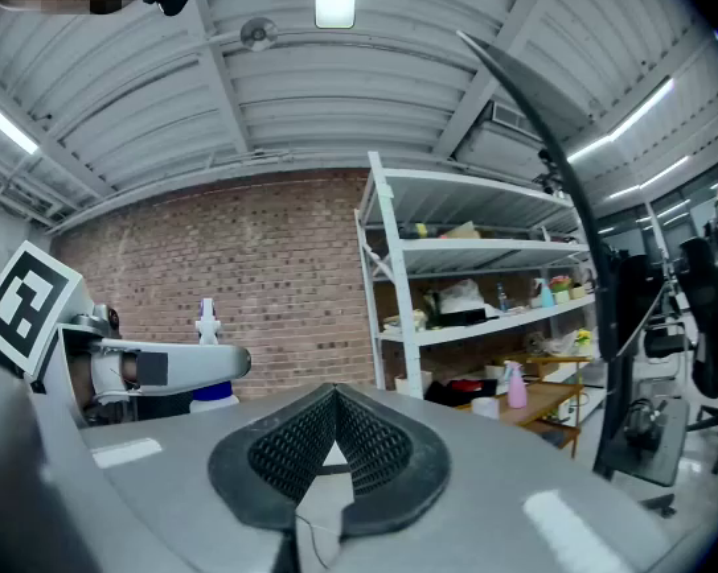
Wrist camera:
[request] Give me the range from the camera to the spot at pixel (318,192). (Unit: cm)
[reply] about 160.0 centimeters
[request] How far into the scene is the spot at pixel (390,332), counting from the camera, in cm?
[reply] about 113.7 centimeters
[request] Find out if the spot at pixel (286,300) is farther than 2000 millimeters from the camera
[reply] no
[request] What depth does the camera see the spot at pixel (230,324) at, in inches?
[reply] about 49.7 inches
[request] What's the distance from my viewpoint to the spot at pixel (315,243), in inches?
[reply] about 58.9 inches
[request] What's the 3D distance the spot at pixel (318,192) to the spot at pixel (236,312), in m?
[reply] about 1.191 meters
